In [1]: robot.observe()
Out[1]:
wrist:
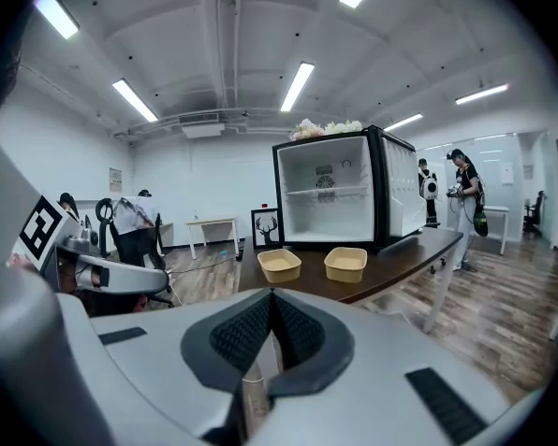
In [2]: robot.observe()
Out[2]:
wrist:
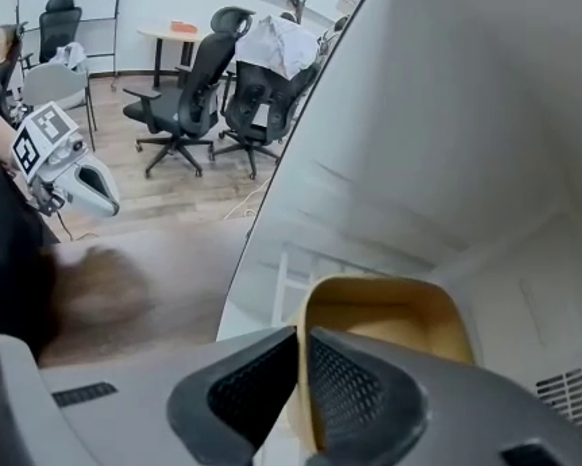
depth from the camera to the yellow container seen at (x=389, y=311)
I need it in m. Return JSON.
{"answer_m": 0.148}

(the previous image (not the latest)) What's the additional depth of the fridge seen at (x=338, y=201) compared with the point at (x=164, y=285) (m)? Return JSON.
{"answer_m": 0.604}

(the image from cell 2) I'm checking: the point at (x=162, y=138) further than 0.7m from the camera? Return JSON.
{"answer": true}

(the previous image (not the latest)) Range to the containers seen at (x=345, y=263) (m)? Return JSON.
{"answer_m": 0.469}

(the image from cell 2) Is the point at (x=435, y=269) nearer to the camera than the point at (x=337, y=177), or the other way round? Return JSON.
{"answer": "point at (x=337, y=177)"}

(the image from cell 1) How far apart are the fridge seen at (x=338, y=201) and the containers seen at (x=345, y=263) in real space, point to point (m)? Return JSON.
{"answer_m": 0.385}

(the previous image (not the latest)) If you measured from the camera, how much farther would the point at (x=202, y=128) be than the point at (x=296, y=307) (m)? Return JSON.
{"answer_m": 2.617}

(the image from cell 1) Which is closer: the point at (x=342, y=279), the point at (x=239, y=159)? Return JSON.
{"answer": "point at (x=342, y=279)"}

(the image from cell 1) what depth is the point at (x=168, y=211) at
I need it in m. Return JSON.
{"answer_m": 3.151}

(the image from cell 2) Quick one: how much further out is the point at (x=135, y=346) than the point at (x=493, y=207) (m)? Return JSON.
{"answer_m": 0.172}

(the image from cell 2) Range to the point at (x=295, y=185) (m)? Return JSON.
{"answer_m": 0.135}

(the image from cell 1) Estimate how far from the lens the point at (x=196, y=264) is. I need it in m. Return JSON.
{"answer_m": 2.368}

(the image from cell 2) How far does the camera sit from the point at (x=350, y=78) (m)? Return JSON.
{"answer_m": 0.080}

